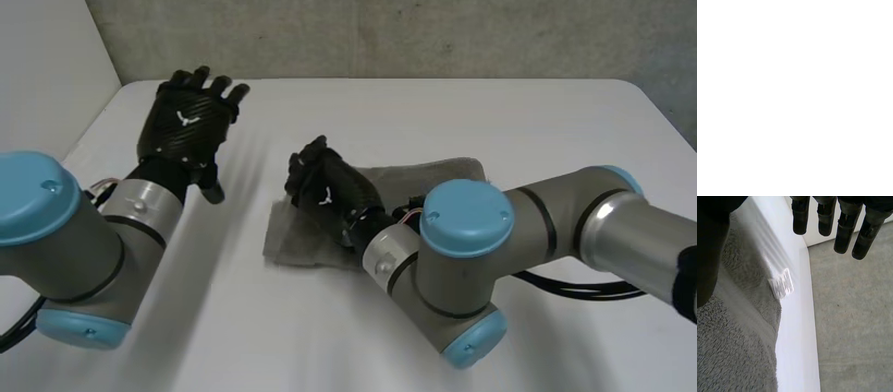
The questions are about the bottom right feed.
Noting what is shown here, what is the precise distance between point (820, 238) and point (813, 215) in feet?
0.45

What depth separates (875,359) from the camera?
50.9cm

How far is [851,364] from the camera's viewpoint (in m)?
0.53

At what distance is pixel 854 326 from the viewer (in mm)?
580

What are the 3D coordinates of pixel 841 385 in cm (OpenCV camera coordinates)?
(14.8, 29.1, 51.0)

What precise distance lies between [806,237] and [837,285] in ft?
0.94

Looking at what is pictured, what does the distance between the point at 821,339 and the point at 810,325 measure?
72 millimetres

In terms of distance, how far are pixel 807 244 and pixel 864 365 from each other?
0.60 meters

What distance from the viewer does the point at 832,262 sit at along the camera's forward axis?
75.5 cm

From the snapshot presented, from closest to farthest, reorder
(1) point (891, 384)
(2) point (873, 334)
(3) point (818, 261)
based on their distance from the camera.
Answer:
(1) point (891, 384)
(2) point (873, 334)
(3) point (818, 261)

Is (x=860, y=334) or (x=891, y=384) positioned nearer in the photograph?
(x=891, y=384)

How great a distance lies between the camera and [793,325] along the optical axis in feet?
1.43

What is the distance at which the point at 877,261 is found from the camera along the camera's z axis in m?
0.67

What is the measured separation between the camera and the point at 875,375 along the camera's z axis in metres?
0.49

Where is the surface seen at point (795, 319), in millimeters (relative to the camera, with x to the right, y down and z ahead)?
(2, 72, 464)

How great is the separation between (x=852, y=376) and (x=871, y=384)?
5.7 cm

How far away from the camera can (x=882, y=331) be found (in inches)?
21.17

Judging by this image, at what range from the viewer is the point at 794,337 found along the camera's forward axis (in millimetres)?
426

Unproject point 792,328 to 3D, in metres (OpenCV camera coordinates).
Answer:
(-0.006, 0.092, 0.429)

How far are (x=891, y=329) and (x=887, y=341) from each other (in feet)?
0.14

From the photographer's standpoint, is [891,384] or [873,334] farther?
[873,334]

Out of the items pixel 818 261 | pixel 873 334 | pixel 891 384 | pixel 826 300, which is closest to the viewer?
pixel 891 384
